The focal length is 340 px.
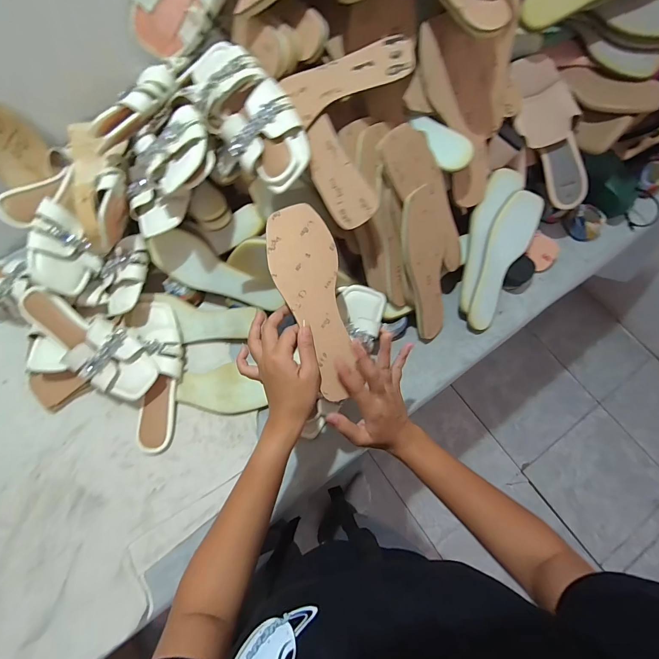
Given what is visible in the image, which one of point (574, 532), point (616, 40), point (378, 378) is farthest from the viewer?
point (574, 532)

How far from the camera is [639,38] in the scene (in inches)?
18.22

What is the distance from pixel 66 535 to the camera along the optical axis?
1.644 feet

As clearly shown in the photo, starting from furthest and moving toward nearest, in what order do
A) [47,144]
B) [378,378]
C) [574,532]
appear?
[574,532], [47,144], [378,378]

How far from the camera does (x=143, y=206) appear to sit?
517 mm

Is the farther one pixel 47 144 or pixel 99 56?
pixel 47 144

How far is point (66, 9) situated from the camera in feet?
1.432

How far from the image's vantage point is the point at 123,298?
1.786ft

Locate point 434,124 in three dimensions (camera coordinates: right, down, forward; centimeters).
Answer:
(15.0, -29.4, 47.7)

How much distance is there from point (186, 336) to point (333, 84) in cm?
43.1

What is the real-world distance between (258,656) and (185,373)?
1.423ft

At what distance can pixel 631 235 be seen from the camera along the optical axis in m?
0.625

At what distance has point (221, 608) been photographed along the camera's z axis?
302mm

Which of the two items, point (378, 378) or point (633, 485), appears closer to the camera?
point (378, 378)

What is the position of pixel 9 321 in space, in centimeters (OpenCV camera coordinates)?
(-58.4, -1.5, 62.4)

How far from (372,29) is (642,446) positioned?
1545 millimetres

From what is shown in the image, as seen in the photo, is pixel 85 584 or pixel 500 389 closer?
pixel 85 584

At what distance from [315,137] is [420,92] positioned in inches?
6.75

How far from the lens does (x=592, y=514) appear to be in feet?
3.788

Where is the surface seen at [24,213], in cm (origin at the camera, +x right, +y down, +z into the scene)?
(-45.3, -17.4, 50.5)

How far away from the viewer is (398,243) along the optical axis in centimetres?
48.4

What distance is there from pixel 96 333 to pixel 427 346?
51.4cm

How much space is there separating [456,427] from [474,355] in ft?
2.547
